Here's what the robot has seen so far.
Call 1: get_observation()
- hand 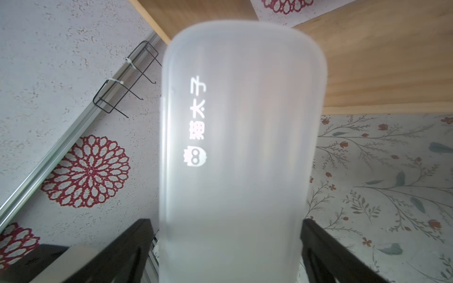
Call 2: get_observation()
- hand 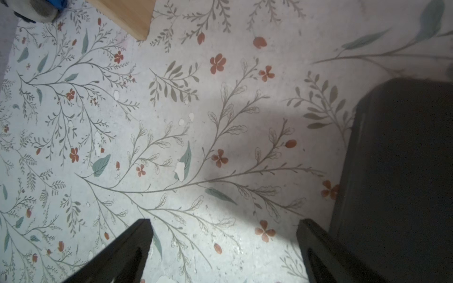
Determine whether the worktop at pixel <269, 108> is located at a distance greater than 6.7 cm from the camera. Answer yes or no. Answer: yes
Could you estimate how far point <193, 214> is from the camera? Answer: 14.0 cm
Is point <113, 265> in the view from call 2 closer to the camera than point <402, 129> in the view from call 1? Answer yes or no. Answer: yes
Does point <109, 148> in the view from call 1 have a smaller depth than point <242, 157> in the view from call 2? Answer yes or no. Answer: no
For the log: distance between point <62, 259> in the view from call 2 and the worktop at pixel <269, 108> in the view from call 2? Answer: 28.8 cm
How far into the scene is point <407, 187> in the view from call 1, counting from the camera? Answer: 26.4 cm
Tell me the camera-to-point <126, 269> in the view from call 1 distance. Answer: 8.0 cm
